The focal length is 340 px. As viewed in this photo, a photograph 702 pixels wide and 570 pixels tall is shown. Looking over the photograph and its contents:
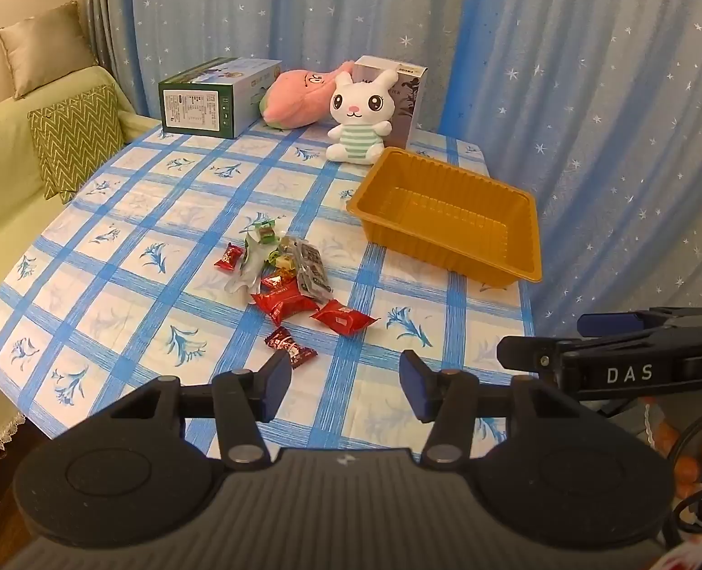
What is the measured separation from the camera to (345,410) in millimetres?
331

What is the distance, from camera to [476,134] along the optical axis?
79.0 centimetres

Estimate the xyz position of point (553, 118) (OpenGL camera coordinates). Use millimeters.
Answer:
(495, 400, -644)

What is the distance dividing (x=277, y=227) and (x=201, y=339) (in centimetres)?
20.9

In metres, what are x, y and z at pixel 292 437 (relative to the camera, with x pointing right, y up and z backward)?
(-0.057, -0.149, -0.304)

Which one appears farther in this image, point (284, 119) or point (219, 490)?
point (284, 119)

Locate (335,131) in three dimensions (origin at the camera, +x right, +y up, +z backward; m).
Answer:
(-0.029, 0.291, -0.600)

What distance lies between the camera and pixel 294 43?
80.8 centimetres

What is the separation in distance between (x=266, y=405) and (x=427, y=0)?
82.8 cm

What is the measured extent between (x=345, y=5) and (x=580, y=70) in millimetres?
623

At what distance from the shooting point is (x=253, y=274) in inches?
15.97

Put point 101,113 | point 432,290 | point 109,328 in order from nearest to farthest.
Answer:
1. point 109,328
2. point 432,290
3. point 101,113

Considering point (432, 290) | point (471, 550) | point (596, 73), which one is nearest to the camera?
point (471, 550)

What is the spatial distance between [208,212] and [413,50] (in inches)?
23.51

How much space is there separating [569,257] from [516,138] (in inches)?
16.14

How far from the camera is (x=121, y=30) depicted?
88.8 centimetres

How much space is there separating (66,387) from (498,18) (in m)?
1.056

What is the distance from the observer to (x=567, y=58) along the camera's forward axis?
524 millimetres

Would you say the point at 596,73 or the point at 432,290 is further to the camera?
the point at 596,73

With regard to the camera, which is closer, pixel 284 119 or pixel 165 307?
pixel 165 307

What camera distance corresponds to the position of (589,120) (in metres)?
0.571

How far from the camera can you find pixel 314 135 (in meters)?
0.701

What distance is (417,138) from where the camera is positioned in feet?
2.497
